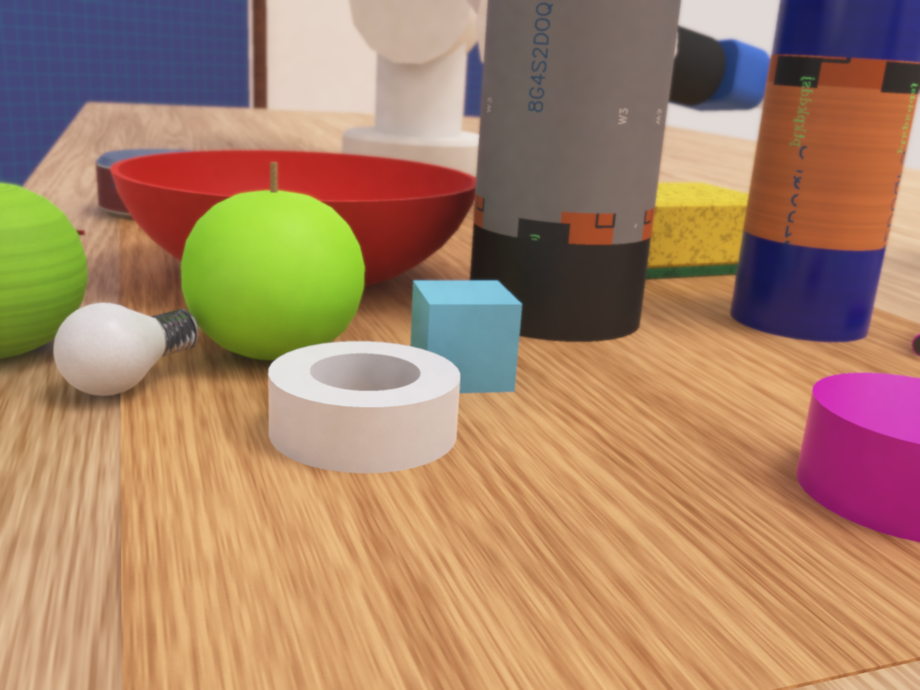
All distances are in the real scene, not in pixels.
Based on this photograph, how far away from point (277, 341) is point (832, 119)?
0.767 feet

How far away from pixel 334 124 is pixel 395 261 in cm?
94.6

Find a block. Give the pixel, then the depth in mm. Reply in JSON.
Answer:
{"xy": [469, 330], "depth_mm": 293}

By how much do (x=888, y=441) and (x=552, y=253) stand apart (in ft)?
0.523

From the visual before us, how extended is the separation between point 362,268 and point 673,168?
75.8cm

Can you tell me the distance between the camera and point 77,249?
30.4 centimetres

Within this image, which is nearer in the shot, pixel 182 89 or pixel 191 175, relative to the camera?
pixel 191 175

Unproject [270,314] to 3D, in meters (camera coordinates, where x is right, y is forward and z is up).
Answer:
(-0.061, 0.290, 0.010)

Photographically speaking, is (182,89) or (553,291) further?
(182,89)

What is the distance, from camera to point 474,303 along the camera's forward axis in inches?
11.50

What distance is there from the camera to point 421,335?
0.302 meters

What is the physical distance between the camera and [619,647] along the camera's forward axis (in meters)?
0.175

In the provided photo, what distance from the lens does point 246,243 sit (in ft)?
0.943

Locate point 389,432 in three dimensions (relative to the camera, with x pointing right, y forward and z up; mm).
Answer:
(-19, 237, -23)

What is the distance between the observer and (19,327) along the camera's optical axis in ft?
0.946

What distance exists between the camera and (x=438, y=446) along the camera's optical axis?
0.818 feet

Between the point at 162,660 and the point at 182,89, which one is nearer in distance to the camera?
the point at 162,660

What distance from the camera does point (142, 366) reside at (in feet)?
0.900
